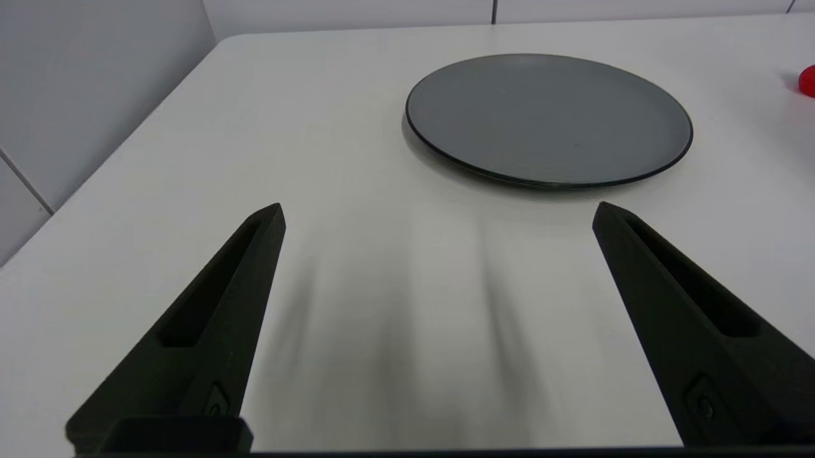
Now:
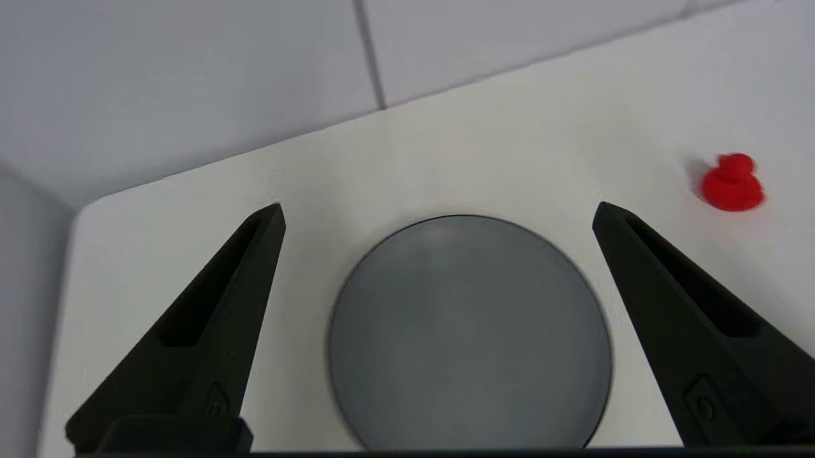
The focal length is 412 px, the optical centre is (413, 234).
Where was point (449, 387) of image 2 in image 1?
[515, 143]
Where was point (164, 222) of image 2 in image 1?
[291, 48]
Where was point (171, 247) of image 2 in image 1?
[291, 58]
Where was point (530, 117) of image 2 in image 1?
[627, 41]
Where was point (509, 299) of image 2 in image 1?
[587, 108]
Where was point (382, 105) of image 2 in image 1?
[493, 21]
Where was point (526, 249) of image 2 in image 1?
[611, 81]
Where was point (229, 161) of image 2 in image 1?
[356, 30]
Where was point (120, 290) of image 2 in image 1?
[240, 71]
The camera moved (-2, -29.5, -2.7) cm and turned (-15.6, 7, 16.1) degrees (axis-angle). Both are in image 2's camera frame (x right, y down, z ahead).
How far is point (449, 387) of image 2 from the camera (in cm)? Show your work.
Match in image 1: (515, 143)
Lens distortion: small
Without the rotation = (515, 143) rotated by (15.6, -7, -16.1) degrees = (423, -2)
Disparity in y = -2 - 387 = -389 px
Pixels from centre = -2 - 234 = -236 px
Depth = (focal length * move down - pixels from centre * move ahead) / disparity = (412 * (-29.5) - (-236) * (-2.7)) / (-389) = (-12154 - 637.2) / (-389) = -12791.2 / (-389) = 32.9 cm
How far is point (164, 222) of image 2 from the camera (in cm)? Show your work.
Match in image 1: (291, 48)
Lens distortion: small
Without the rotation = (291, 48) rotated by (15.6, -7, -16.1) degrees = (129, -63)
Disparity in y = -63 - 222 = -285 px
Pixels from centre = -63 - 234 = -297 px
Depth = (focal length * move down - pixels from centre * move ahead) / disparity = (412 * (-29.5) - (-297) * (-2.7)) / (-285) = (-12154 - 801.9) / (-285) = -12955.9 / (-285) = 45.5 cm
